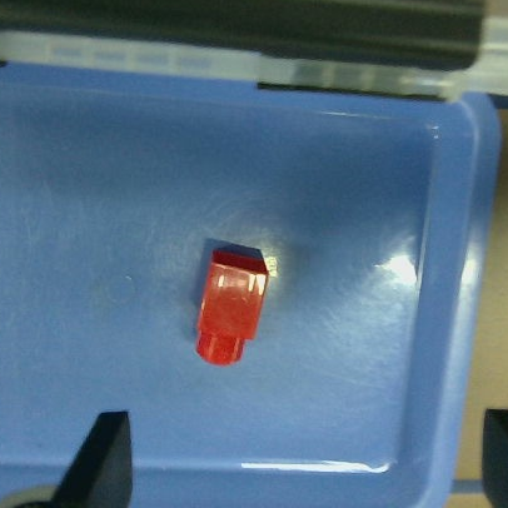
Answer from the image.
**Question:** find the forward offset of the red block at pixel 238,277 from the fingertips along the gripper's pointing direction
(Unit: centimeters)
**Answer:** 16.1 centimeters.

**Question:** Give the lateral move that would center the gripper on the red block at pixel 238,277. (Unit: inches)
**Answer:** 1.1 inches to the left.

